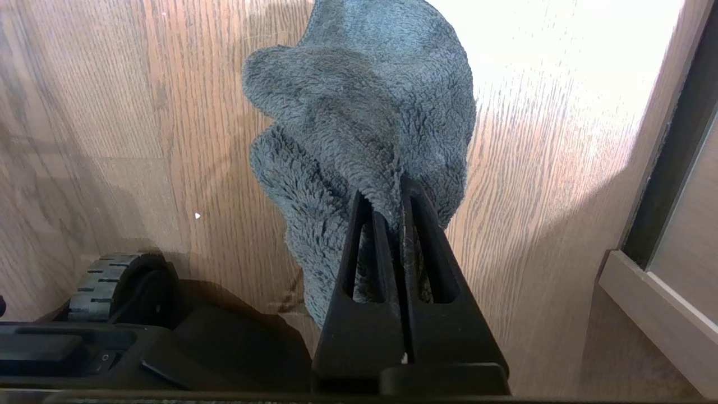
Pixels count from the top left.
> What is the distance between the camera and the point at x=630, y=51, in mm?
411
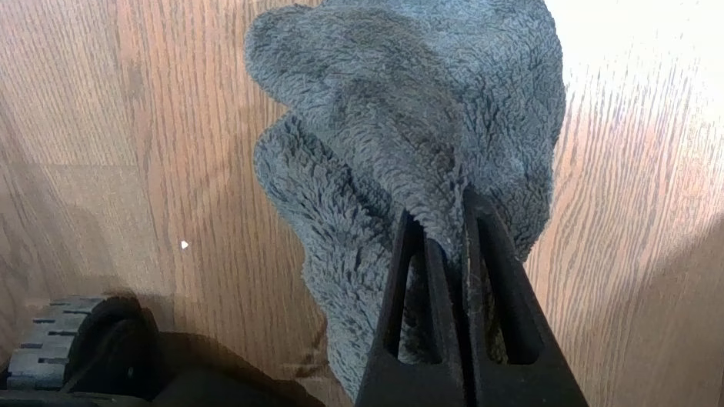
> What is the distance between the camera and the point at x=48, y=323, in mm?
461
